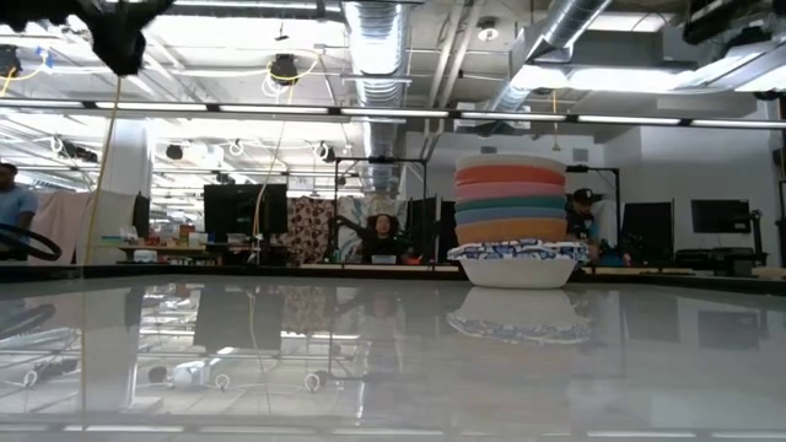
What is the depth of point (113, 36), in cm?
40.1
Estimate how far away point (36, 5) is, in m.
0.37
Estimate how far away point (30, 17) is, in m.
0.38
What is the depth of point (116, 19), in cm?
40.6
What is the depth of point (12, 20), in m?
0.38
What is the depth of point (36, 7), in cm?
36.9
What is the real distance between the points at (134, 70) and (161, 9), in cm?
8.1
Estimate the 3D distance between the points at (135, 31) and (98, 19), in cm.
4.3
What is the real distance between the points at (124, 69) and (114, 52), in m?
0.02
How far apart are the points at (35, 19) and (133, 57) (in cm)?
8.4
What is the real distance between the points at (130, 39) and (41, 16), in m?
0.07
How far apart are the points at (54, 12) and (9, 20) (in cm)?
4.6
